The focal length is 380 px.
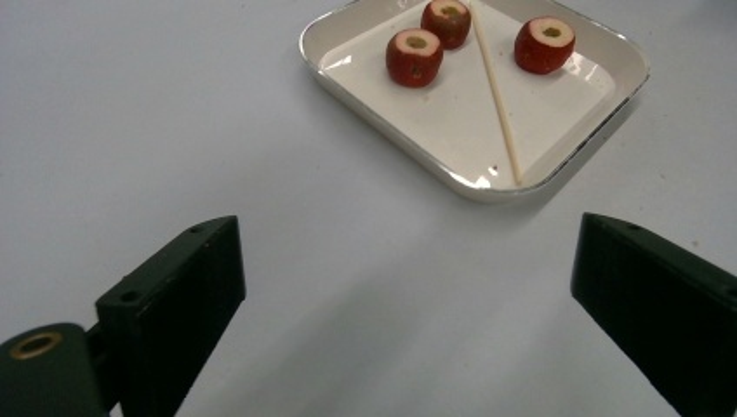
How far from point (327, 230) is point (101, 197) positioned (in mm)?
102

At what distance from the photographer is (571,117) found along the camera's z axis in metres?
0.199

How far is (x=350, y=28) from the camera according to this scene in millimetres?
224

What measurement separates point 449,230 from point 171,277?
4.71 inches

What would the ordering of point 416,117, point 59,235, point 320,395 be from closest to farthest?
1. point 320,395
2. point 59,235
3. point 416,117

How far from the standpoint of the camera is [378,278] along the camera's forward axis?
0.150 m

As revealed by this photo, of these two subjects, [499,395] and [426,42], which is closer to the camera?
[499,395]

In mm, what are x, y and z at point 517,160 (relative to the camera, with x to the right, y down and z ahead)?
(71, -23, 180)

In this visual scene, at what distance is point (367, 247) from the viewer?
0.157m

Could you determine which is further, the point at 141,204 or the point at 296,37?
the point at 296,37

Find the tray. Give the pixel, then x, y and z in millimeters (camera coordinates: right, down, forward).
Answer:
(452, 122), at (43, -44, 194)

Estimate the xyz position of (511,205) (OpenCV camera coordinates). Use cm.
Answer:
(6.5, -0.1, 17.1)

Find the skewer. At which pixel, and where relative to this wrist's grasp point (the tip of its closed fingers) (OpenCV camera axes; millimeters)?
(497, 99), offset (60, -66, 88)

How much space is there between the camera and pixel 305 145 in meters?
0.186

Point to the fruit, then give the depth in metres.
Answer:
(414, 56), 0.190 metres

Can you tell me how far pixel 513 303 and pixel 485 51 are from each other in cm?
15.4

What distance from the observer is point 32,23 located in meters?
0.228

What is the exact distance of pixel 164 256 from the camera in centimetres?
7.1

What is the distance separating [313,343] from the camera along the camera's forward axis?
5.36 inches

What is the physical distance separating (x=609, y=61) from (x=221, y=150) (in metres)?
0.223
